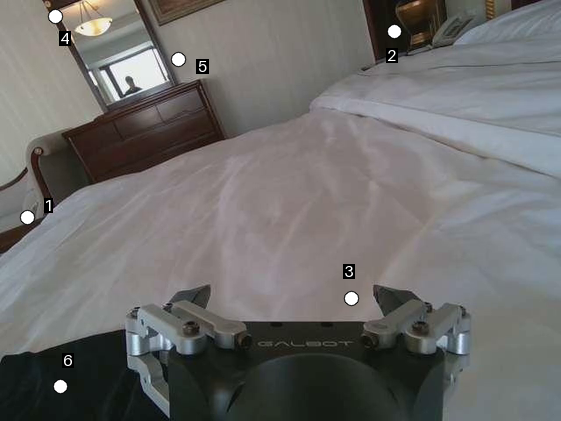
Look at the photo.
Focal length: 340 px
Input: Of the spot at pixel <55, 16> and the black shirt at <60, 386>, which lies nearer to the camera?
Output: The black shirt at <60, 386>
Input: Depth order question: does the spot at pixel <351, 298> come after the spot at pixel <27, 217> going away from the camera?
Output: No
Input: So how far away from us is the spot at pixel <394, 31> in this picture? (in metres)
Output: 2.97 meters
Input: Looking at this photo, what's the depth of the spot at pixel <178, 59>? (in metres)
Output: 2.98 meters
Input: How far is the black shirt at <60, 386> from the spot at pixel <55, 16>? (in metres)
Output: 3.32 meters
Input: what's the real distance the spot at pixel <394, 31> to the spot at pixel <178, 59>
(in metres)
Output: 1.90 meters
